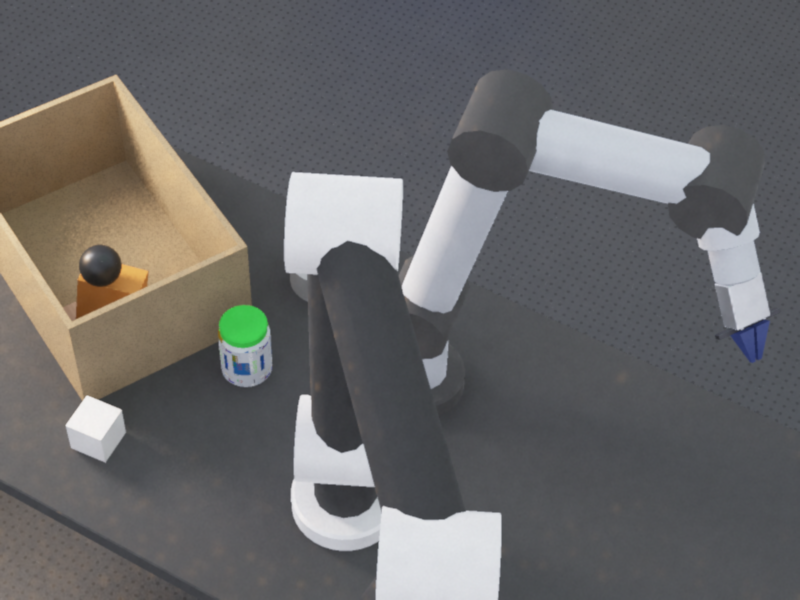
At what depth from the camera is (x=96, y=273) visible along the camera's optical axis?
2213 mm

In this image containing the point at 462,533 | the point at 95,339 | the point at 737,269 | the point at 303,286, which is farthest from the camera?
the point at 303,286

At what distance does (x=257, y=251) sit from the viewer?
7.992 ft

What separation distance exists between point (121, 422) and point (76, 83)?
155.3 cm

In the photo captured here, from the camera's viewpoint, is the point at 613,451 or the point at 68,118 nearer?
the point at 613,451

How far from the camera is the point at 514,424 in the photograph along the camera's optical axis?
7.407 ft

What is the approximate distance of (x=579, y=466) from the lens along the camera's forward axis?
2.218 meters

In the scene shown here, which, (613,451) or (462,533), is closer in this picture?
(462,533)

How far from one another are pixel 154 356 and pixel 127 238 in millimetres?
245

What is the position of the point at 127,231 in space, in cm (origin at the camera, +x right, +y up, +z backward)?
(-39.8, 10.0, -245.1)

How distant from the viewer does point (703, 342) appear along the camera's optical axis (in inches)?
125.88

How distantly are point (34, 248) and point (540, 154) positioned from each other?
896 millimetres

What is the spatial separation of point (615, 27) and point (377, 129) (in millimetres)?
620

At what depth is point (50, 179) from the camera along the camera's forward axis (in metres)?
2.474

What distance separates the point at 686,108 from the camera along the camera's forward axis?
3585 millimetres

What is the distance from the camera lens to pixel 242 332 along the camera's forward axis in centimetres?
221.5

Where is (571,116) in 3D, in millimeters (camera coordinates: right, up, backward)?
(192, 206, -1883)
